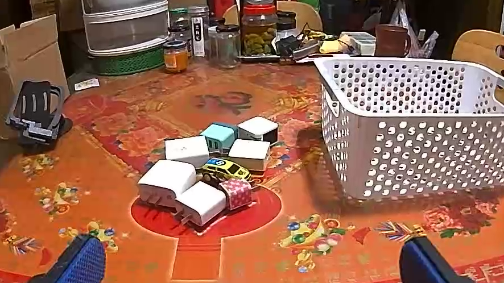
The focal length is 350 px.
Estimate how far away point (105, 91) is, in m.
0.775
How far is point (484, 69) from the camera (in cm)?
48.2
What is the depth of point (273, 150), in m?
0.523
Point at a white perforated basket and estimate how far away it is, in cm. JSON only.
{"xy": [409, 128], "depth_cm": 34.2}
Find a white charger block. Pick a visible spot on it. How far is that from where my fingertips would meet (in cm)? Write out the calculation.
Where the fingertips would meet: pixel (251, 226), depth ≈ 13.1 cm
White charger block: pixel (191, 150), depth ≈ 46.5 cm
Forward = object depth − fingertip depth = 46.5 − 13.1 = 33.4 cm
Right of the fingertips ≈ -8.1 cm
Down from the fingertips ≈ -1.4 cm
Distance = √(forward² + right² + down²) = √(33.4² + (-8.1)² + (-1.4)²) = 34.4 cm
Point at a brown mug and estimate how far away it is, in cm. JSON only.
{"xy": [393, 43], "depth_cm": 82.1}
